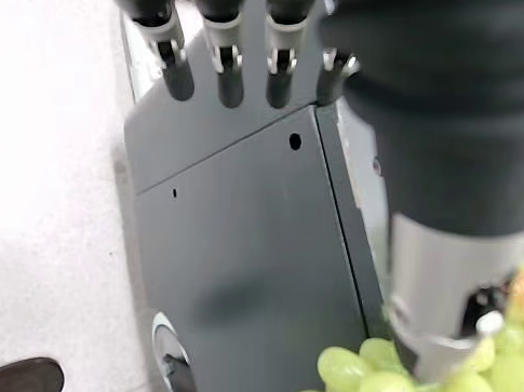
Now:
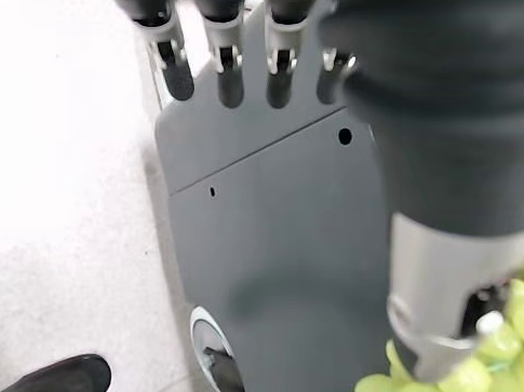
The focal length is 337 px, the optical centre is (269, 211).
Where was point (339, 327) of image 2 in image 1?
[286, 338]
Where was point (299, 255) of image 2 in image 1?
[252, 262]
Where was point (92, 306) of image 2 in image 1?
[48, 307]
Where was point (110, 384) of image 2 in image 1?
[62, 390]
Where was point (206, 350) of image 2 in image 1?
[166, 357]
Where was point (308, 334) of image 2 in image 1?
[258, 344]
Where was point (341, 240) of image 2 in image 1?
[290, 248]
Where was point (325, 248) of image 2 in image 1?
[275, 256]
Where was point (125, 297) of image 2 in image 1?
[85, 299]
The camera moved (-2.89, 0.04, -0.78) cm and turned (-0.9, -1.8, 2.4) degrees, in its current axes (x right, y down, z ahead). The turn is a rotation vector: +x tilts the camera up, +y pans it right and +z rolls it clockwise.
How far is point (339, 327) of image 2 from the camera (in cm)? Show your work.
Match in image 1: (286, 338)
Lens distortion: small
Corrected for the turn = (286, 338) rotated by (0.9, 1.8, -2.4) degrees = (302, 331)
Parallax in x = 302 − 339 = -37 px
Pixels from centre = 302 − 269 = 33 px
Depth = (focal length × move right − pixels from centre × move ahead) ÷ parallax = (337 × (-2.89) − 33 × (-0.78)) ÷ (-37) = (-973.93 − (-25.74)) ÷ (-37) = -948.19 ÷ (-37) = 25.6 cm
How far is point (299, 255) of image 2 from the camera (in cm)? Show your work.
Match in image 1: (252, 262)
Lens distortion: small
Corrected for the turn = (252, 262) rotated by (0.9, 1.8, -2.4) degrees = (265, 257)
Parallax in x = 265 − 299 = -34 px
Pixels from centre = 265 − 269 = -4 px
Depth = (focal length × move right − pixels from centre × move ahead) ÷ parallax = (337 × (-2.89) − (-4) × (-0.78)) ÷ (-34) = (-973.93 − 3.12) ÷ (-34) = -977.05 ÷ (-34) = 28.7 cm
